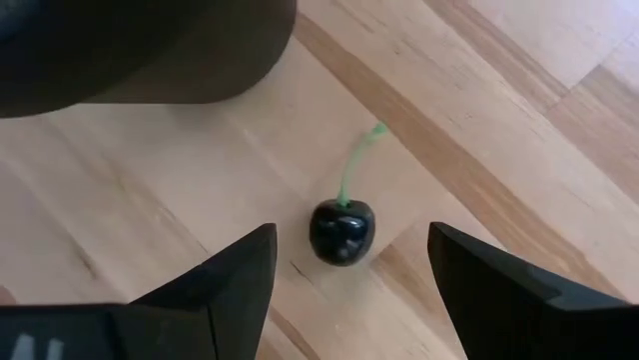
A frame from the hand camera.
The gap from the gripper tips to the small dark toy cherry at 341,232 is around 0.6 cm.
